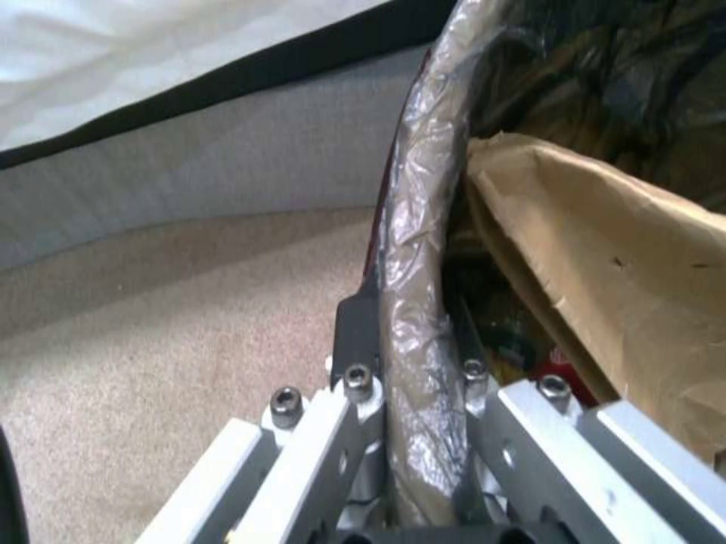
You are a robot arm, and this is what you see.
The estimated depth of pixel (231, 96) from the camera is 15.7 in.
The distance between the camera and pixel (202, 327) comes out to 20.0 in.
Taking depth into account, pixel (212, 412) and pixel (157, 465) are 3.0 in apart.
Between pixel (57, 97) and pixel (157, 465), the one more in the foreground is pixel (57, 97).
From the viewpoint of this photo, pixel (291, 350) is 19.2 in away.
Pixel (212, 412) sits 18.4 in from the camera.
From the look of it, pixel (112, 69) is 11.2 in from the camera.
